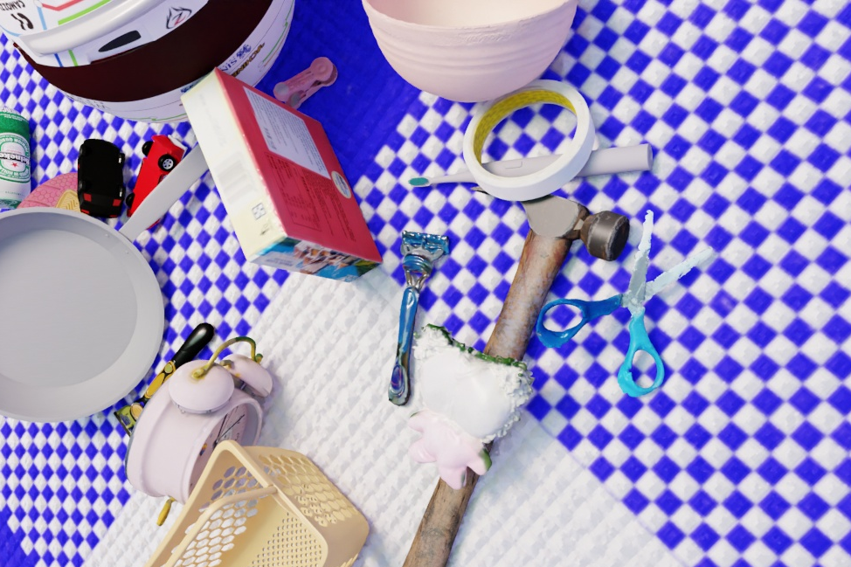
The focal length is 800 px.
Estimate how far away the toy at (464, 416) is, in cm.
57.0
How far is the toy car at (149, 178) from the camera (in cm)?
76.9
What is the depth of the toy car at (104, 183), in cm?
78.5
